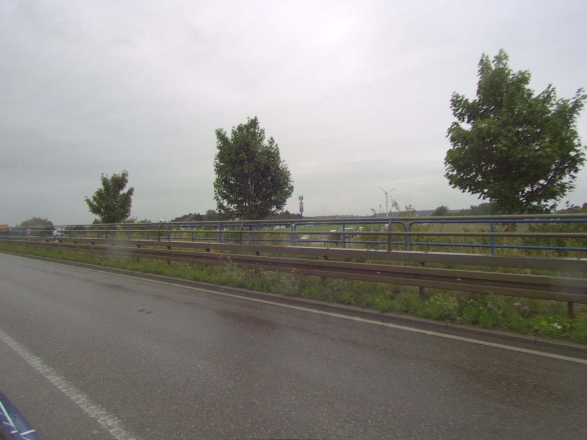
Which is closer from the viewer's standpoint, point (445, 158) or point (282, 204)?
point (445, 158)

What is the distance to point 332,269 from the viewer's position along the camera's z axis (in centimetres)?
691

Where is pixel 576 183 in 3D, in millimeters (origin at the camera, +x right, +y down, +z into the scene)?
(7874, -992, 10320)

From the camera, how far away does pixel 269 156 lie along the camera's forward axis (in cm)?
1925

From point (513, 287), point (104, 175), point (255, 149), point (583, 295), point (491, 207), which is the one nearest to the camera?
point (583, 295)

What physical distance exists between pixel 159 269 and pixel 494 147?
10.1 metres

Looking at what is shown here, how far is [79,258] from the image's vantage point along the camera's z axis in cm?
1417

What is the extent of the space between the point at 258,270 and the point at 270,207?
10761 mm

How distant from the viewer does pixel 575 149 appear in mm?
10149

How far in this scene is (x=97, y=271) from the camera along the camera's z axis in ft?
41.6

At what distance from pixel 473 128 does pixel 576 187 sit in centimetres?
337

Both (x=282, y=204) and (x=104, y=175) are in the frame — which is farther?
(x=104, y=175)

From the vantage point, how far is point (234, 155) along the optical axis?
17.8m

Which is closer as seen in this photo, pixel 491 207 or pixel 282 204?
pixel 491 207

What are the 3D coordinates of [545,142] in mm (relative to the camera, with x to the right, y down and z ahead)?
(6664, -1983, 9786)

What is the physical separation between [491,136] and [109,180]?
105 ft

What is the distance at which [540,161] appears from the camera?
9.65m

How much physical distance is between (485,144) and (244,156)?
1050 cm

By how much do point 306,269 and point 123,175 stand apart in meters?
30.5

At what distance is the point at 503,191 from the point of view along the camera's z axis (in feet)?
35.1

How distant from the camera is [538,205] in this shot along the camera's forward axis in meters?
11.1

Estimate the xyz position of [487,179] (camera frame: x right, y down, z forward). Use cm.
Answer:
(598, -120, 1140)

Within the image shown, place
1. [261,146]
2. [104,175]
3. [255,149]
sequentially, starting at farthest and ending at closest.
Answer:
1. [104,175]
2. [261,146]
3. [255,149]
